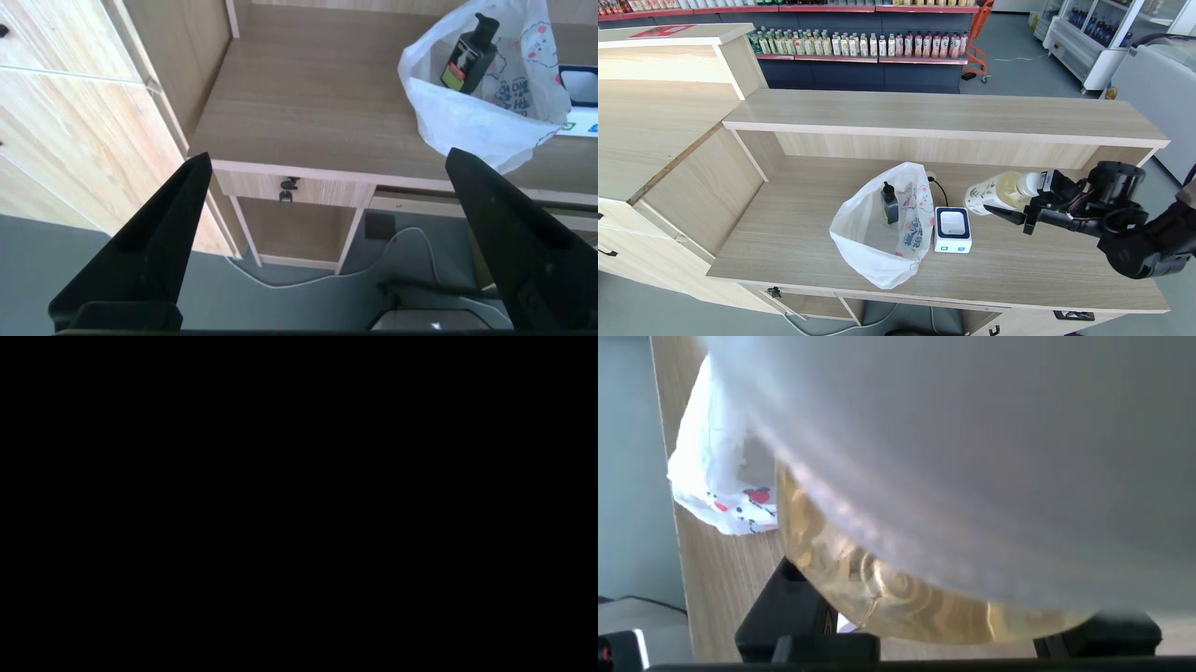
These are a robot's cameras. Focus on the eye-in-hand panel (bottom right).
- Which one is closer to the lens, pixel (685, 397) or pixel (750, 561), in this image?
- pixel (750, 561)
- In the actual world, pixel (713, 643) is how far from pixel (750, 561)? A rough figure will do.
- about 9 centimetres
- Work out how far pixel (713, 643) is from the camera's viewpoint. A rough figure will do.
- about 28 centimetres
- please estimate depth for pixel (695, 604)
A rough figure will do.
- about 30 centimetres
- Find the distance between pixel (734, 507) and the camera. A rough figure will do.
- about 29 centimetres
